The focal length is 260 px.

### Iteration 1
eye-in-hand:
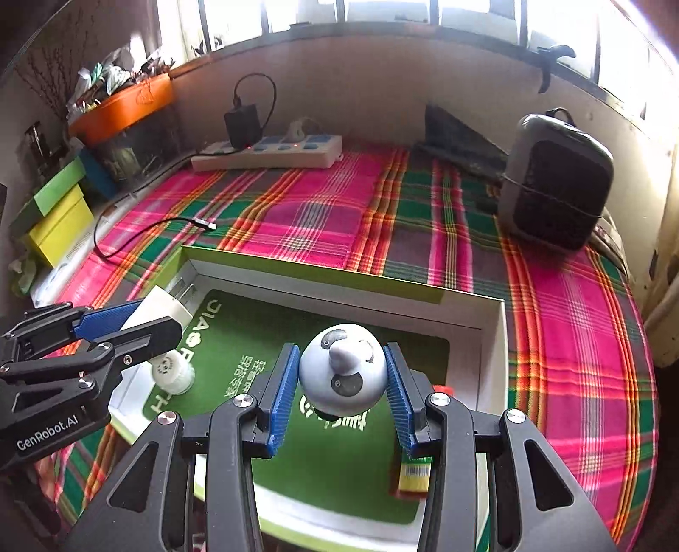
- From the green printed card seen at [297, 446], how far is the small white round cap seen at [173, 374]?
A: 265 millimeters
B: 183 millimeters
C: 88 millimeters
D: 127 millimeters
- C
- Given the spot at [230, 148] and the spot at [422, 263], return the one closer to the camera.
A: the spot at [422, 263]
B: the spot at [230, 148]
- A
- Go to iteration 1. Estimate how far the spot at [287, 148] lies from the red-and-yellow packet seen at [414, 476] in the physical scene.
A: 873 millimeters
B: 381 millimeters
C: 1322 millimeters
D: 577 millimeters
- B

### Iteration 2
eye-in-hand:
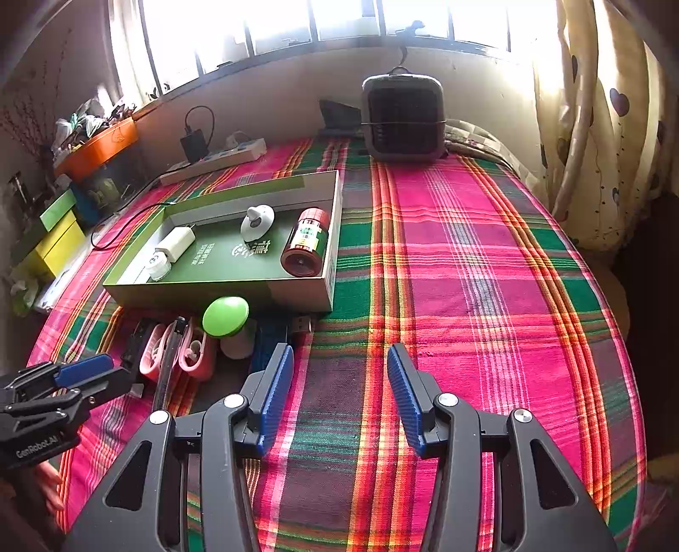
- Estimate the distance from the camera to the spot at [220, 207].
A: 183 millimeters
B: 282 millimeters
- B
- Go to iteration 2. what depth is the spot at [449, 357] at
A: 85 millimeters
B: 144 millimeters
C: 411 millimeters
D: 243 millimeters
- B
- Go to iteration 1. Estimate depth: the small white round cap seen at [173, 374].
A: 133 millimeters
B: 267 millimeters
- A

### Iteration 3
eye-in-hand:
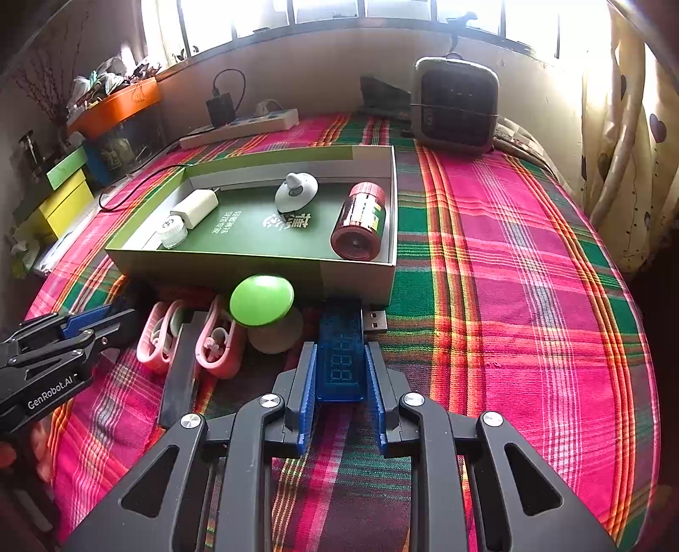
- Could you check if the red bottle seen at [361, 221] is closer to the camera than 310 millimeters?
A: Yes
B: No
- A
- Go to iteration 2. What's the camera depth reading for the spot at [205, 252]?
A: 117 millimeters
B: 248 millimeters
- B
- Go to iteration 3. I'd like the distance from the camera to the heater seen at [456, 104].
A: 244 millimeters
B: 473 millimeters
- A

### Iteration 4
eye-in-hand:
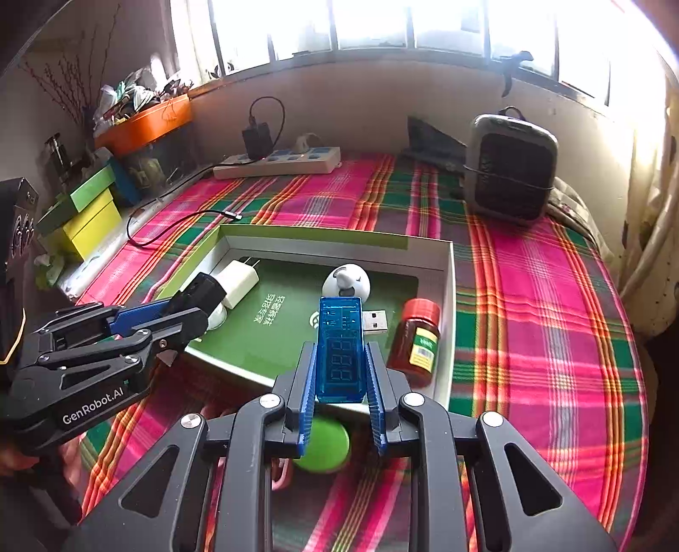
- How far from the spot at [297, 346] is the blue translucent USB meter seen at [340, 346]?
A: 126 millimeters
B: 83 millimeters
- B
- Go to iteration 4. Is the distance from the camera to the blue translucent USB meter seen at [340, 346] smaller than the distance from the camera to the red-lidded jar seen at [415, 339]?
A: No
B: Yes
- B
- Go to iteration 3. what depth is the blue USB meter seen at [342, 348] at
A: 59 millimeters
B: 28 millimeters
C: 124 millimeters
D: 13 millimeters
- C
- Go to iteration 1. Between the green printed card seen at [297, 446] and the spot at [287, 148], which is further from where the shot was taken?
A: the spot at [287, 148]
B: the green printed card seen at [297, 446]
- A
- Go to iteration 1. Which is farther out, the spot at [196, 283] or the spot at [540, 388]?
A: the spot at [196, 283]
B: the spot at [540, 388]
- A
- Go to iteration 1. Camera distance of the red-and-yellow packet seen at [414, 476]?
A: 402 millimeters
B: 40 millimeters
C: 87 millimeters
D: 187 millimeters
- C
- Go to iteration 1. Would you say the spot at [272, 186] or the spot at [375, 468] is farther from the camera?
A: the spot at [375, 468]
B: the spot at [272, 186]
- B
